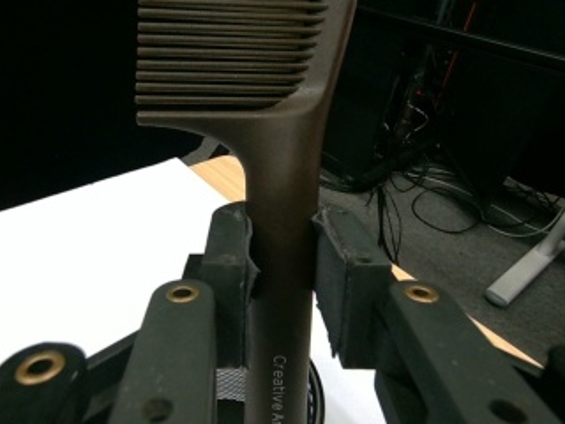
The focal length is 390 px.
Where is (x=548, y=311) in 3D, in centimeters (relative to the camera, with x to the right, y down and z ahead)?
(82.5, 31.2, 127.0)

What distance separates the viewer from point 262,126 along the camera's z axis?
3.38 inches

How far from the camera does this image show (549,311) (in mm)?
1271

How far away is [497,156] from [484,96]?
24.8 centimetres

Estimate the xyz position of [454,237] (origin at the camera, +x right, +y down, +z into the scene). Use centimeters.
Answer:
(65.0, 9.7, 152.1)

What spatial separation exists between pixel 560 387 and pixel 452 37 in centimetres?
101.9

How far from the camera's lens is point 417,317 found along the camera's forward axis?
0.211 feet

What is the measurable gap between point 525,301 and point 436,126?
0.89 m

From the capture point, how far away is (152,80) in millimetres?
83

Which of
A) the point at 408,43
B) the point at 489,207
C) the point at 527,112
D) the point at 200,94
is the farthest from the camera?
the point at 489,207

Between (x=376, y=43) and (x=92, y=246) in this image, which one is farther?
(x=376, y=43)

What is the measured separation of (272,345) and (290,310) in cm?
1.1

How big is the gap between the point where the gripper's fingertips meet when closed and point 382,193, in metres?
1.62

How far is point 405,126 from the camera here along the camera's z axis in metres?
1.76

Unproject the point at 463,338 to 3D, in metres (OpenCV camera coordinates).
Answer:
(0.027, 0.019, 0.060)

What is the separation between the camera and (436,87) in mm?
1753

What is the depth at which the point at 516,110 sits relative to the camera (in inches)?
54.99

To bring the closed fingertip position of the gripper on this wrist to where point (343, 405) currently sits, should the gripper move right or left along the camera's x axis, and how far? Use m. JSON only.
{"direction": "right", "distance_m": 0.045}

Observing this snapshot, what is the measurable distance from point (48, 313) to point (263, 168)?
306mm

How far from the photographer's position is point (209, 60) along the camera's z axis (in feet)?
0.28

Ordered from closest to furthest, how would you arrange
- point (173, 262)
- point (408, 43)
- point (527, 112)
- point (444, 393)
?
point (444, 393), point (173, 262), point (527, 112), point (408, 43)

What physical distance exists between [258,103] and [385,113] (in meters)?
1.60

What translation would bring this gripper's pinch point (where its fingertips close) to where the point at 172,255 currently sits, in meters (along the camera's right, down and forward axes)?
(-0.110, 0.037, 0.266)

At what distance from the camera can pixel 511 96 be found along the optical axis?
142.1 cm

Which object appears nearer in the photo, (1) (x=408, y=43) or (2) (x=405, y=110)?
(1) (x=408, y=43)

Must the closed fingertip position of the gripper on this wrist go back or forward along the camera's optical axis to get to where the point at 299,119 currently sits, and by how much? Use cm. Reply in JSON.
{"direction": "back", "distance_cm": 2.6}

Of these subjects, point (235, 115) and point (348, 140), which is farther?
point (348, 140)
